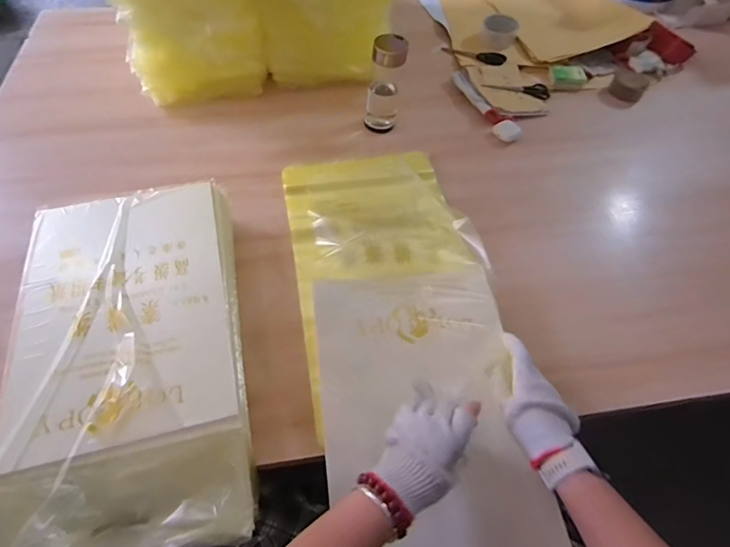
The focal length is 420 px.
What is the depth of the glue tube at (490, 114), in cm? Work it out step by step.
Opposite edges: (451, 74), (517, 140)
Physical size ≈ 20.9 cm
Size in the image = √((517 - 451)² + (140 - 74)²) = 93 px
Distance from the camera = focal length × physical size / size in the image = 420 × 20.9 / 93 = 94.4 cm
